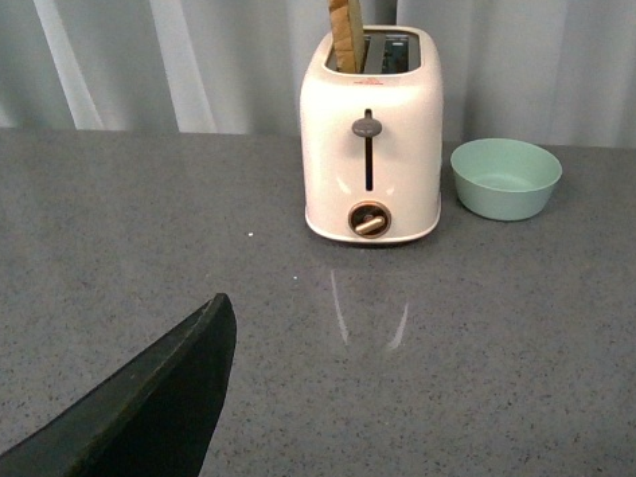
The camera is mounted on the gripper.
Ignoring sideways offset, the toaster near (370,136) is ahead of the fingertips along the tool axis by 32.5 cm.
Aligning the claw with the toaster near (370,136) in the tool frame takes 2.9 cm to the left and 10.0 cm down.
